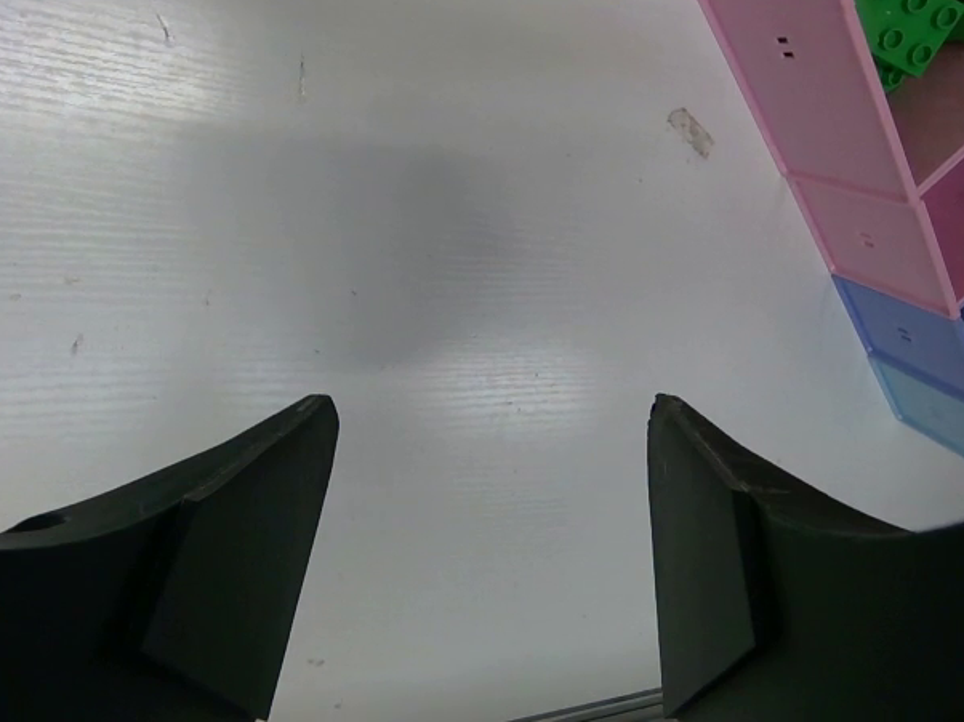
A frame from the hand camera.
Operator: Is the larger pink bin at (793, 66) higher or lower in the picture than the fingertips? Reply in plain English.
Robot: The larger pink bin at (793, 66) is higher in the picture.
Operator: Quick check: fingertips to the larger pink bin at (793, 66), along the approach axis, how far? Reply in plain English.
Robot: Close to 0.166 m.
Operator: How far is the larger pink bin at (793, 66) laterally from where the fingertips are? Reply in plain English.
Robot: Roughly 0.125 m right.
